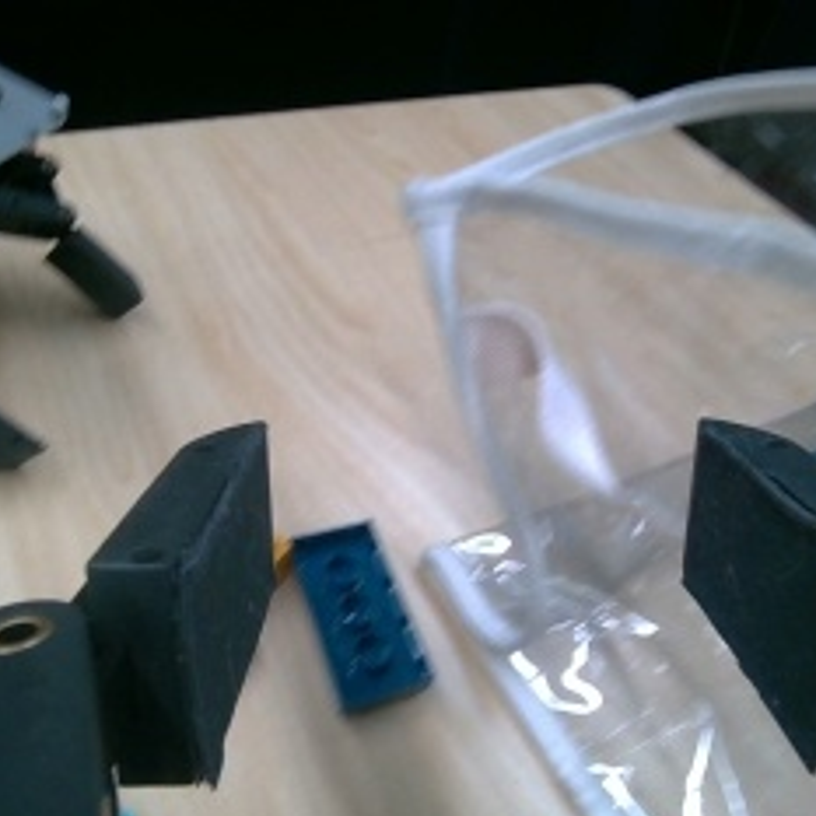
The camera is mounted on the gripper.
**Question:** gripper aperture needed for the dark blue block located at (376, 656) in centimeters? Digits only.
**Answer:** 3.0

